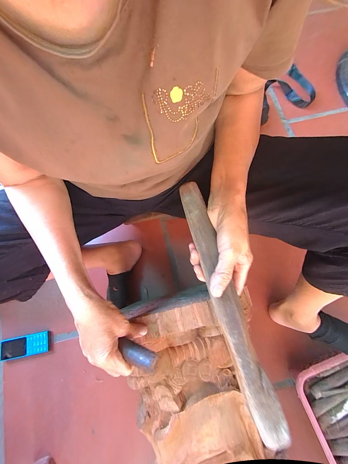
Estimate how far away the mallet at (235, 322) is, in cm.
25.7
